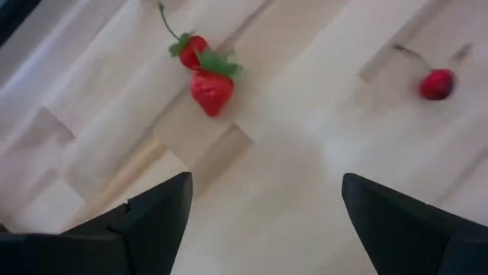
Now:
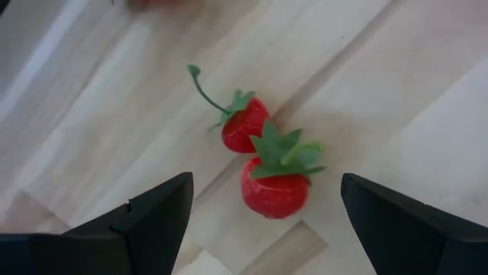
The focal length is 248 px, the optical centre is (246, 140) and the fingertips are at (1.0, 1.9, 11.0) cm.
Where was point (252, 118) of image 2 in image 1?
[197, 43]
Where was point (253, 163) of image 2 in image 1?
[198, 71]
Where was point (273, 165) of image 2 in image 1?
[208, 68]
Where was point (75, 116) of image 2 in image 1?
[90, 54]
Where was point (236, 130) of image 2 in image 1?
[187, 50]
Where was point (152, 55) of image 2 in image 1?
[140, 16]
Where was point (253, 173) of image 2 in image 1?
[197, 76]
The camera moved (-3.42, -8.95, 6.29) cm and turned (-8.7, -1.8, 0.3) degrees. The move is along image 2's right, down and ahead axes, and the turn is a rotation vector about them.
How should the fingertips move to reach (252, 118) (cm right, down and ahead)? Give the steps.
In image 1: (197, 43)
Lens distortion: small
Without the rotation = (197, 43) rotated by (8.7, 1.8, -0.3) degrees = (201, -3)
Disparity in y = -3 − 118 = -121 px
Pixels from centre = -3 − 140 = -143 px
Depth = (focal length × move down − pixels from centre × move ahead) ÷ disparity = (248 × (-8.95) − (-143) × 6.29) ÷ (-121) = (-2219.6 − (-899.47)) ÷ (-121) = -1320.13 ÷ (-121) = 10.9 cm
Right of the camera = (x − centre x) × depth ÷ focal length = (252 − 246) × 10.9 ÷ 248 = 0.3 cm
Down from the camera = (y − centre y) × depth ÷ focal length = (118 − 140) × 10.9 ÷ 248 = -1.0 cm
Offset = (right, down, depth) − fingertips = (0.3, -1.0, 10.9) − (1.0, 1.9, 11.0) = (-0.7, -2.9, -0.1) cm
Between the fingers? no
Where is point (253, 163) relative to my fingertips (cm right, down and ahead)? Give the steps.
In image 1: (198, 71)
Lens distortion: small
Without the rotation = (198, 71) rotated by (8.7, 1.8, -0.3) degrees = (203, 29)
Disparity in y = 29 − 163 = -134 px
Pixels from centre = 29 − 140 = -111 px
Depth = (focal length × move down − pixels from centre × move ahead) ÷ disparity = (248 × (-8.95) − (-111) × 6.29) ÷ (-134) = (-2219.6 − (-698.19)) ÷ (-134) = -1521.41 ÷ (-134) = 11.4 cm
Right of the camera = (x − centre x) × depth ÷ focal length = (253 − 246) × 11.4 ÷ 248 = 0.3 cm
Down from the camera = (y − centre y) × depth ÷ focal length = (163 − 140) × 11.4 ÷ 248 = 1.1 cm
Offset = (right, down, depth) − fingertips = (0.3, 1.1, 11.4) − (1.0, 1.9, 11.0) = (-0.7, -0.8, 0.4) cm
Between the fingers? maybe
